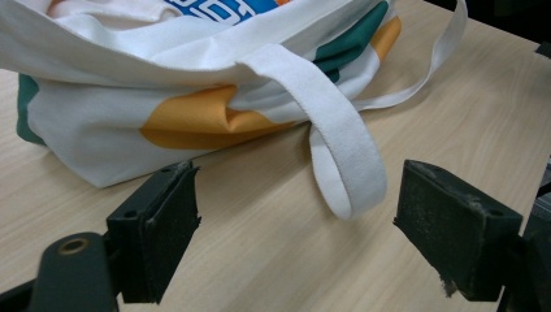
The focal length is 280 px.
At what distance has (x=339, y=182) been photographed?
199mm

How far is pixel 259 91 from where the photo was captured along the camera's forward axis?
0.562ft

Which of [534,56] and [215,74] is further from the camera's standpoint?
[534,56]

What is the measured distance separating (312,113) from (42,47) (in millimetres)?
121

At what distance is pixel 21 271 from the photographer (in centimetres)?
14.5

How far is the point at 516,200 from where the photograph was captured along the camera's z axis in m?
0.21

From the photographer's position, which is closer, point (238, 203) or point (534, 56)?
point (238, 203)

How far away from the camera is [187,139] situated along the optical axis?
0.595 ft

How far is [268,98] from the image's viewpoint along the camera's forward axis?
17.5 centimetres

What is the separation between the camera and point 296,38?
7.09 inches

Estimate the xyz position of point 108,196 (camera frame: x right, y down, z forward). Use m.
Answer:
(-0.106, 0.026, 0.178)

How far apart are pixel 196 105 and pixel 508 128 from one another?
29.5cm

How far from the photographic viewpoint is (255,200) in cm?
18.8

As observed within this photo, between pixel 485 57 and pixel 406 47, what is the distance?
106 millimetres

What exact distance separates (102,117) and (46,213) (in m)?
0.07

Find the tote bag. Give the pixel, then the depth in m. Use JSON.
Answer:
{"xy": [196, 78], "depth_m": 0.140}

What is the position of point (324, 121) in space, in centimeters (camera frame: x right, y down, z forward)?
(2.1, -1.5, 12.3)
